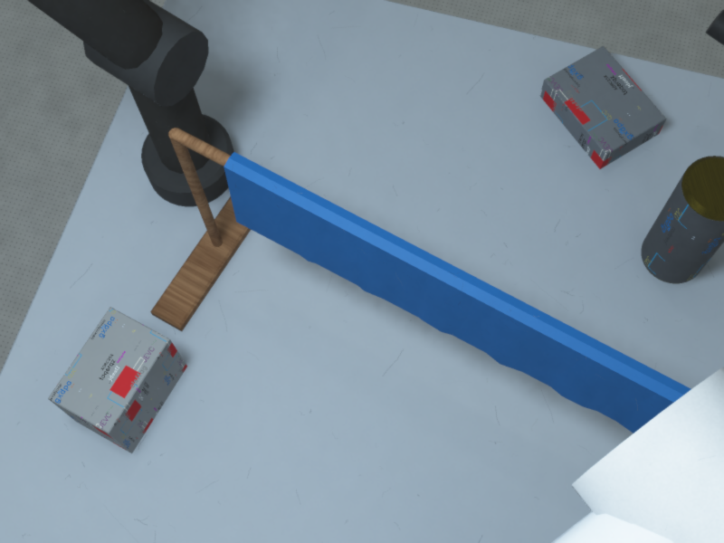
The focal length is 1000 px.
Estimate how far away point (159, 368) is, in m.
0.765
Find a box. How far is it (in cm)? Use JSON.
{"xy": [602, 107], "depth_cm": 87.4}
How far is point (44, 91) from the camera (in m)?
1.913
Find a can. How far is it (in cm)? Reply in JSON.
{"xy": [688, 224], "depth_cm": 74.4}
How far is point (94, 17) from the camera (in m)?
0.609
